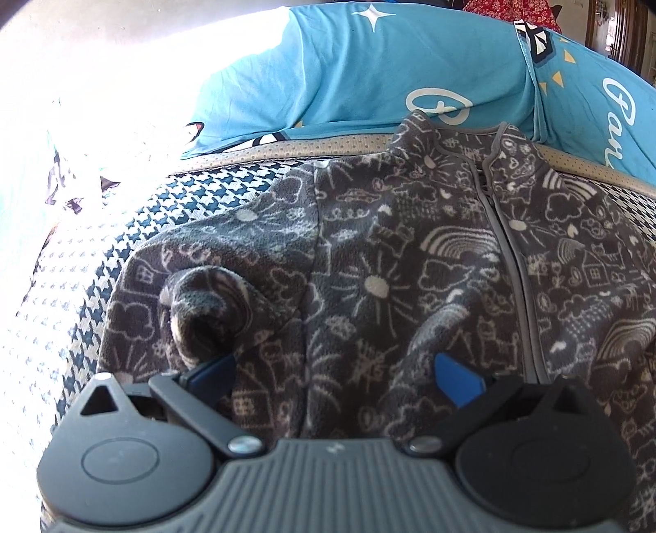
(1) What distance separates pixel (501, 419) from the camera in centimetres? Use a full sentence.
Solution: The distance between the lens and pixel (501, 419) is 7.2 centimetres.
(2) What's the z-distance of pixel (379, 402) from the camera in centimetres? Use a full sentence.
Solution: In camera coordinates, pixel (379, 402) has a depth of 15.1 centimetres.
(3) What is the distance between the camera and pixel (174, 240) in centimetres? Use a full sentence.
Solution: The distance between the lens and pixel (174, 240) is 17.7 centimetres.
